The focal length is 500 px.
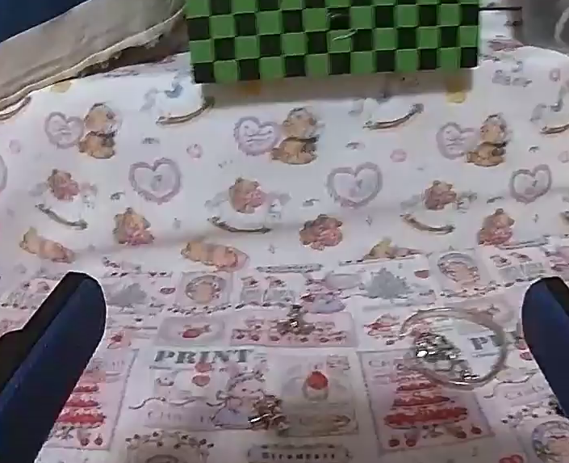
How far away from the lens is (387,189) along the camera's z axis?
324 mm

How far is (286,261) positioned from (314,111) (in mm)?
111

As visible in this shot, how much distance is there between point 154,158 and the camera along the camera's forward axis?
31.4cm

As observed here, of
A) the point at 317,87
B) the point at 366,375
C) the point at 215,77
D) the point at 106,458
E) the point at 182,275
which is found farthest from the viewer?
the point at 182,275

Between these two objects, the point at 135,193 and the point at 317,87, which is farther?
the point at 135,193

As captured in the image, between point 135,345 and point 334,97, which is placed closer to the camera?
point 135,345

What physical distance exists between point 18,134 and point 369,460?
29.2 cm

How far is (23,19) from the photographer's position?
10.37 inches

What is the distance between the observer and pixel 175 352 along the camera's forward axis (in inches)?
10.60

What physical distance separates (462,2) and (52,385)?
0.897 ft

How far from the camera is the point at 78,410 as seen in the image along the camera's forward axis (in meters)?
0.231

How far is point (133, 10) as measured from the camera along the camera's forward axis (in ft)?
1.000

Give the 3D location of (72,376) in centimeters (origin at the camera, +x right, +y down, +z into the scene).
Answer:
(-4.4, 3.2, 9.5)

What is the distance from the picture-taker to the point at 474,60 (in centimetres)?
26.9

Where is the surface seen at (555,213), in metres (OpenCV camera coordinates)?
(0.207, -0.006, 0.341)

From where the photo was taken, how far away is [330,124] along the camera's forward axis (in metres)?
0.305

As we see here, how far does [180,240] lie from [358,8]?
0.643 ft

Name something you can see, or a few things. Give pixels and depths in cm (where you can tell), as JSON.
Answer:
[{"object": "small silver charm", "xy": [269, 415], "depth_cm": 22.7}, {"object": "clear bangle", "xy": [454, 347]}]
